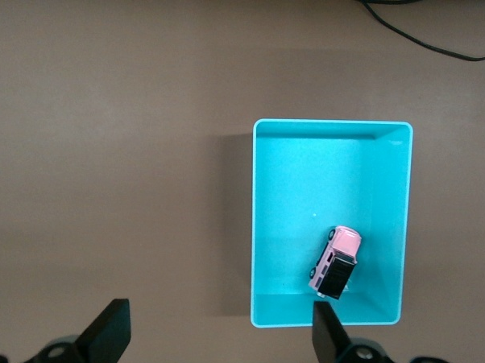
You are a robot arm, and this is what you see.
The pink jeep toy, relative to the gripper: left side or right side? Tell me briefly. -> The pink jeep toy? right.
The turquoise bin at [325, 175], relative to the gripper: left side or right side? Tell me briefly. -> The turquoise bin? right.
I'm the arm. In my wrist camera, how far is the turquoise bin above or below where I'm pointing? Report lengths in cm. Answer in a sentence. -> Move 4.8cm up.
How far forward, along the gripper's axis, is the pink jeep toy from the tips of the jaws? Report lengths in cm. Tell me briefly. -> 34.0cm or so.
What is the distance between the camera and the turquoise bin? Report lengths in cm. Tell me briefly. -> Somewhere near 55.5cm.
